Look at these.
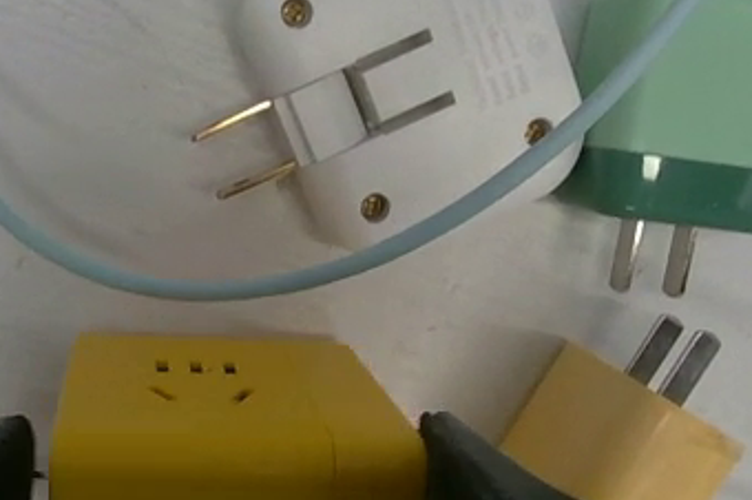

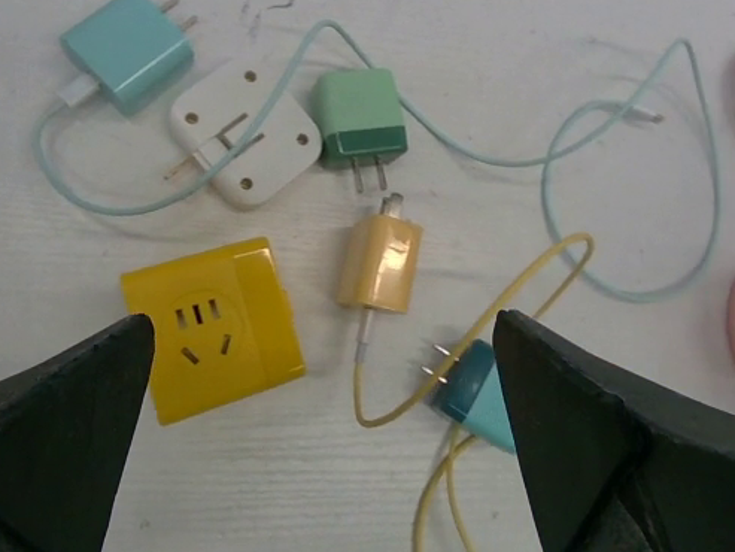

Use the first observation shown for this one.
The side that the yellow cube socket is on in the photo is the left.
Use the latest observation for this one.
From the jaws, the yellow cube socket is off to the left as seen in the photo.
